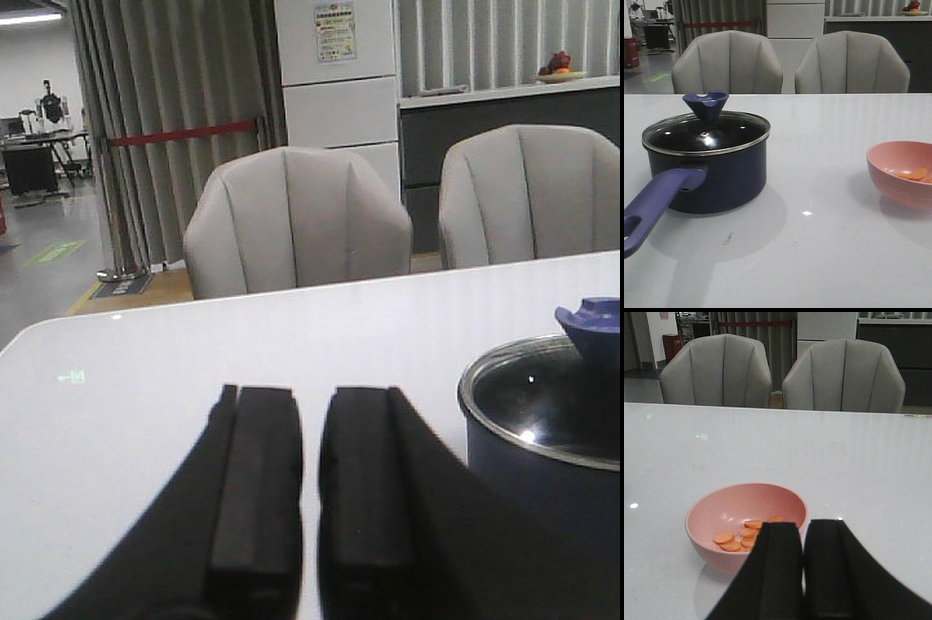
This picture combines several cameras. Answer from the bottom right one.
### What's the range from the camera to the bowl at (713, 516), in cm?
40.9 centimeters

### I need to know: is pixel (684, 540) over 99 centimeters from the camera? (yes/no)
no

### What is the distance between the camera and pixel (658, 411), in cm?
93.2 centimeters

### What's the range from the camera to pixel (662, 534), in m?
0.426 meters

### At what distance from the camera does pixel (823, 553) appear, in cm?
9.6 centimeters

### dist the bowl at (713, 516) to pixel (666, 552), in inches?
2.6 inches

